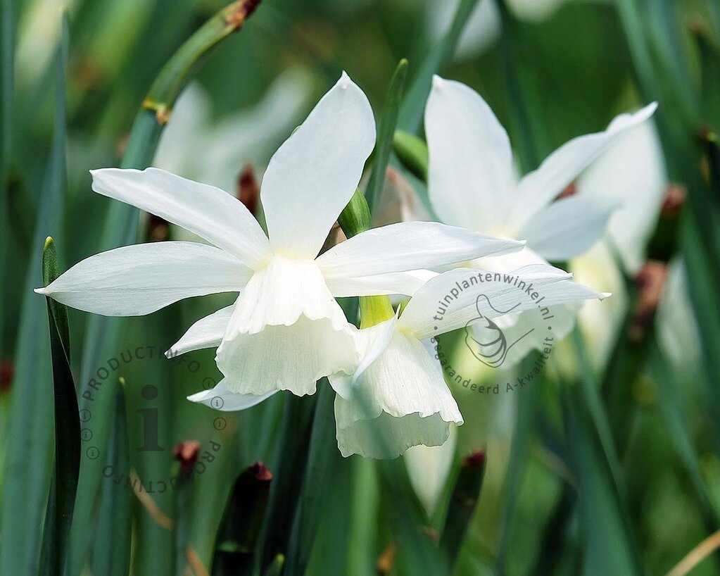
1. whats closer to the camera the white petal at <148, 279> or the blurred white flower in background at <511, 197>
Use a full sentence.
Looking at the white petal at <148, 279> and the blurred white flower in background at <511, 197>, what sits nearer the lens is the white petal.
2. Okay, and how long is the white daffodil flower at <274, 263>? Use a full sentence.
Measured along its longest side, the white daffodil flower at <274, 263> is about 0.060 meters.
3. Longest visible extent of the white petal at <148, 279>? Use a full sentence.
A ruler laid along the white petal at <148, 279> would read about 0.027 meters.
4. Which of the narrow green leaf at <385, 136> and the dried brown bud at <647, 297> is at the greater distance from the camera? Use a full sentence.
Between the narrow green leaf at <385, 136> and the dried brown bud at <647, 297>, the one lying at greater depth is the dried brown bud.
